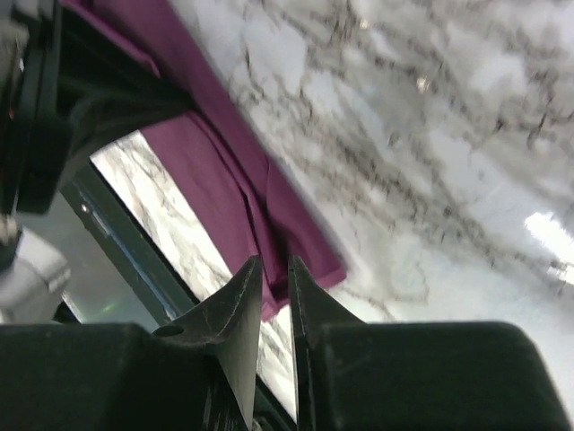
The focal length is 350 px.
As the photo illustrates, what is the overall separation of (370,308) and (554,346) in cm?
9.1

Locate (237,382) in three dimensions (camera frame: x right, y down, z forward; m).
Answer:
(-0.012, 0.037, 0.078)

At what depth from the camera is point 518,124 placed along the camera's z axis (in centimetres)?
12.8

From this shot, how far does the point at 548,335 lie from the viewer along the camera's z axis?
15.5cm

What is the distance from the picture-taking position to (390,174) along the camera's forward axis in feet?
0.553

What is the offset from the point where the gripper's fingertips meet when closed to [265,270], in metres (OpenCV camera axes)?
(-0.010, 0.016, 0.088)

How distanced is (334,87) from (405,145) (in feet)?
0.143

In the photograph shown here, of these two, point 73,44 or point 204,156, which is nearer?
point 73,44

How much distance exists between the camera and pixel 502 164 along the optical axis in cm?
13.7

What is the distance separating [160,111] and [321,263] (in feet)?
0.422

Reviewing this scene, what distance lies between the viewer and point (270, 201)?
0.711 feet

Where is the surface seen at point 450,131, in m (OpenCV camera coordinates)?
(0.066, -0.035, 0.143)

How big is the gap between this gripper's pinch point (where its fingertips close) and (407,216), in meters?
0.071

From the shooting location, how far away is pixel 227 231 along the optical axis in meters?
0.264

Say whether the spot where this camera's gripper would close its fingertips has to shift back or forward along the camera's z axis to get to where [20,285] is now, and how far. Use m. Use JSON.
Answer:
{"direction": "back", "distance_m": 0.062}

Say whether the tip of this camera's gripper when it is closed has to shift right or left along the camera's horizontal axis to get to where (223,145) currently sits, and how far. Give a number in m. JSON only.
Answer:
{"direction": "left", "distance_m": 0.036}

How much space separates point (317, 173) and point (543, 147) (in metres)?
0.104

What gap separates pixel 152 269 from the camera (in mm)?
411

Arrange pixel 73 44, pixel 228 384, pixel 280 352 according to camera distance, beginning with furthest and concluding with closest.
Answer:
pixel 280 352
pixel 73 44
pixel 228 384

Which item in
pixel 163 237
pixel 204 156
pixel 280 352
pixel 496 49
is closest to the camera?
pixel 496 49

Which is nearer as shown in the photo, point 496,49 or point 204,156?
point 496,49

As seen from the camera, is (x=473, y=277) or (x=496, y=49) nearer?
(x=496, y=49)

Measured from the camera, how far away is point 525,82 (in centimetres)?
12.1

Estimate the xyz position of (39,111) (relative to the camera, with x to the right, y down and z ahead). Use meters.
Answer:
(-0.083, -0.035, 0.116)

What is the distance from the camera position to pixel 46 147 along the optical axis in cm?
12.1

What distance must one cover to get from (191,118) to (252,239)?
8.8 centimetres

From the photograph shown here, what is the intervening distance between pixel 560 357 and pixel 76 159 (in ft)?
0.767
